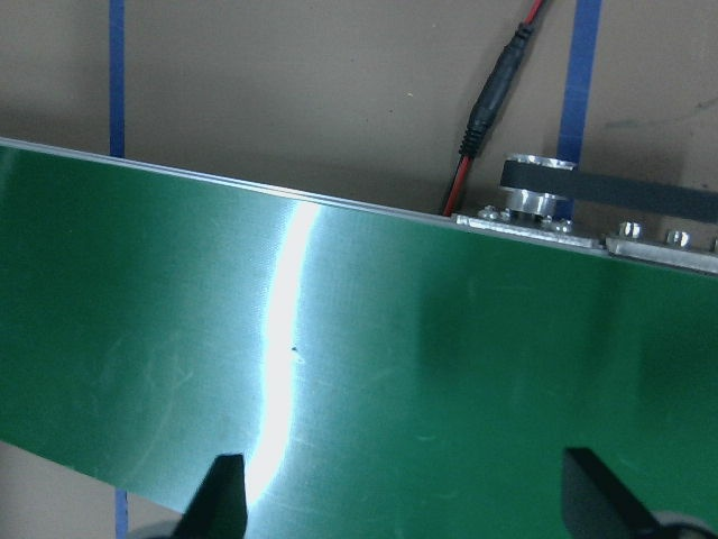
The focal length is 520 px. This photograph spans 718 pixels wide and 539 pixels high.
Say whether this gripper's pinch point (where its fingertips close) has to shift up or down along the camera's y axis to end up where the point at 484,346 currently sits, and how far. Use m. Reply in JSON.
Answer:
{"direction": "up", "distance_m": 0.032}

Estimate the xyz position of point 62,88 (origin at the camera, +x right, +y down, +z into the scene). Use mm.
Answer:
(-179, -105, 304)

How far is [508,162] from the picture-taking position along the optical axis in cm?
19.9

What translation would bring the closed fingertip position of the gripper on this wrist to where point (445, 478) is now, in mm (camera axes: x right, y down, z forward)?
(19, 20, 36)

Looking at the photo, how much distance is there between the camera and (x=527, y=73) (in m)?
0.230

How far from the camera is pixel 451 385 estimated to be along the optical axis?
19.0 cm

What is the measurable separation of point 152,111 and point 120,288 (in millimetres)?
114

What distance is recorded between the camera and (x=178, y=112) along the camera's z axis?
0.284 metres

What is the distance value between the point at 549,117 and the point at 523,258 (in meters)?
0.089

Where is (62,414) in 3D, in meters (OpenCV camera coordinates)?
(-0.144, 0.071, 0.246)

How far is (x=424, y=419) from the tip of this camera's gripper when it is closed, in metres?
0.037

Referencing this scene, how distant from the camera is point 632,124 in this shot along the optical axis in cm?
22.1

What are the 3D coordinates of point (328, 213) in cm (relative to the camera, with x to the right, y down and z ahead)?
(-1.4, -2.0, 19.4)

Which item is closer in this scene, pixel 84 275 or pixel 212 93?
pixel 84 275

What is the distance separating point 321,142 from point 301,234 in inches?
3.21

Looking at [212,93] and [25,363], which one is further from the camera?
[212,93]

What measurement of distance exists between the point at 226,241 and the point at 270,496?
109mm

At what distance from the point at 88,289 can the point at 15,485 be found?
239mm

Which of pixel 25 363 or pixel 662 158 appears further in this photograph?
pixel 25 363

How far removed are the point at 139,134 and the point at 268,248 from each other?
0.144 m

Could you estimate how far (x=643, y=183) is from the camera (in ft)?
0.566

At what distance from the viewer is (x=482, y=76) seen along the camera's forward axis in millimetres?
236

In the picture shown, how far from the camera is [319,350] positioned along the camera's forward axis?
0.667 feet

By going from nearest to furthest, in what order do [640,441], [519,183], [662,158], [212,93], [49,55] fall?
1. [640,441]
2. [519,183]
3. [662,158]
4. [212,93]
5. [49,55]

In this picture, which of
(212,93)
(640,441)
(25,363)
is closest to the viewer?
(640,441)

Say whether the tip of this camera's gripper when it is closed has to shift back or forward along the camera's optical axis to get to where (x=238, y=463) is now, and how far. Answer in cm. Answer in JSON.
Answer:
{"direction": "back", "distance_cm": 2.2}

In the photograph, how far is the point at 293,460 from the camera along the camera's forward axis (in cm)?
21.3
